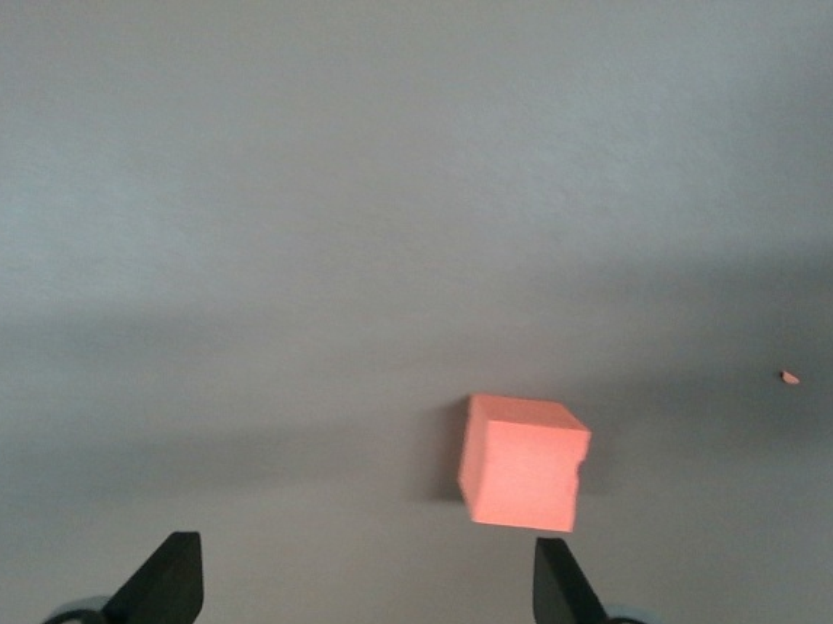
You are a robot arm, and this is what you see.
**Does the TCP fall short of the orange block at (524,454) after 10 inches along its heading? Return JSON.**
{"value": false}

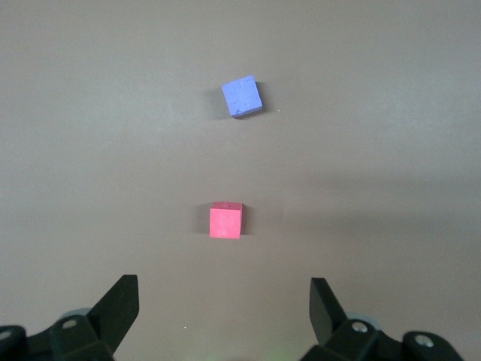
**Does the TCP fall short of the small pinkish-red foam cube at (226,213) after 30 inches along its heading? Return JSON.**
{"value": false}

